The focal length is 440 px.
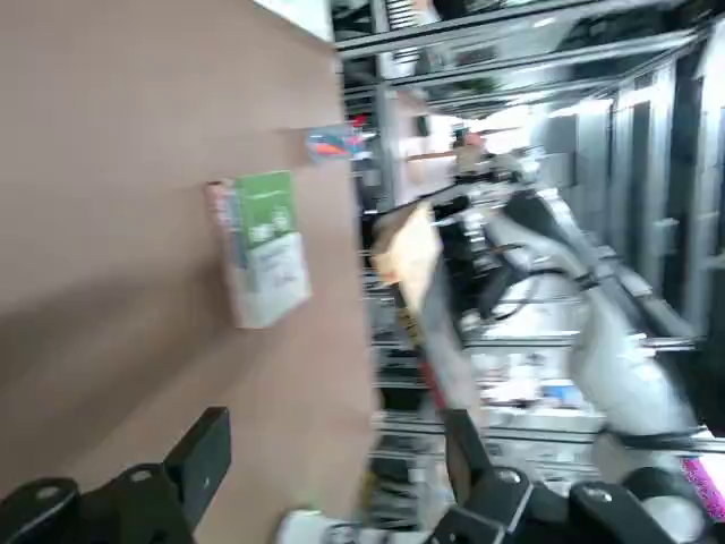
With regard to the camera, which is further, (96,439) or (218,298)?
(218,298)

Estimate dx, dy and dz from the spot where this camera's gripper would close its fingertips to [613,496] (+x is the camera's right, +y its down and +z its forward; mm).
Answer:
(61, -4, -64)

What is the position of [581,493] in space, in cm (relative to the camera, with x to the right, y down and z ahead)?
(4.6, 4.6, 9.3)

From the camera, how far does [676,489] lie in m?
0.550

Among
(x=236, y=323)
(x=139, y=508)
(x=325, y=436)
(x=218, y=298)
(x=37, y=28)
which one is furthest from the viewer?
(x=325, y=436)

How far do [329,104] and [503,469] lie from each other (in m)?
1.143

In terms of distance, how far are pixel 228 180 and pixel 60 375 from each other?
1.112 feet

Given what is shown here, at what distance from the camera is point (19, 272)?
0.383 meters

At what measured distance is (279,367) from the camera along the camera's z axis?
0.832 meters

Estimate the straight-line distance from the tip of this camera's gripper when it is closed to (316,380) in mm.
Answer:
863

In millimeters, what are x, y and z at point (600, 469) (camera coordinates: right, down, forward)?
(340, 275, 626)

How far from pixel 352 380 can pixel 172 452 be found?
1149 millimetres

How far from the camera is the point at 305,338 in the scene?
0.943m

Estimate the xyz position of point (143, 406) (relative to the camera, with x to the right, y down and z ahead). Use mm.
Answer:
(-259, 150, 512)

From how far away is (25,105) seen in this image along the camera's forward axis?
1.290 ft

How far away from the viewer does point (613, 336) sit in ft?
1.788

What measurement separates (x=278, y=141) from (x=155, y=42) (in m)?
0.324

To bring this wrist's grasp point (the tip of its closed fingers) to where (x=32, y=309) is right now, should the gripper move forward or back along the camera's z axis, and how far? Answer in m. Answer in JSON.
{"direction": "forward", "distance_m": 0.237}

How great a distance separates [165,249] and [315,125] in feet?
1.958

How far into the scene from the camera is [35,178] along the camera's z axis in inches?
15.70

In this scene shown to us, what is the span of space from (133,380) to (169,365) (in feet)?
0.193

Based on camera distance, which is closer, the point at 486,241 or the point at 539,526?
the point at 539,526

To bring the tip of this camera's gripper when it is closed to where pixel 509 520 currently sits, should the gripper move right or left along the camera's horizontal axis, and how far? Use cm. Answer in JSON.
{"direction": "right", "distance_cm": 3.5}

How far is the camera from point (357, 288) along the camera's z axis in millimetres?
1301

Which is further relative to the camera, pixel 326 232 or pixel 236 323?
pixel 326 232

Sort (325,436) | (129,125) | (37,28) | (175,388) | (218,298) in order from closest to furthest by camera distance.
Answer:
1. (37,28)
2. (129,125)
3. (175,388)
4. (218,298)
5. (325,436)

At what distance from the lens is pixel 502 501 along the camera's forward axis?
0.091m
